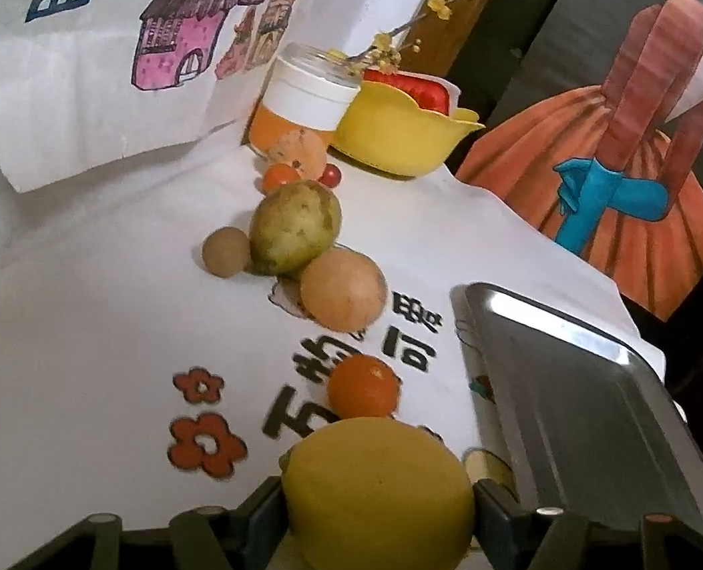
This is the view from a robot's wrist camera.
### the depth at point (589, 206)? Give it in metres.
Estimated at 0.910 metres.

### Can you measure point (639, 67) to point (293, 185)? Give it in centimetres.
Around 82.9 centimetres, point to point.

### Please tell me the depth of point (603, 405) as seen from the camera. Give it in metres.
The depth is 0.332 metres.

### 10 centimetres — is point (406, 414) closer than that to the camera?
no

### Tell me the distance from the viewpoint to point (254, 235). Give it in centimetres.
Roughly 27.7 centimetres.

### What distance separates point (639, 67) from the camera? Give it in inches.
30.1 inches.

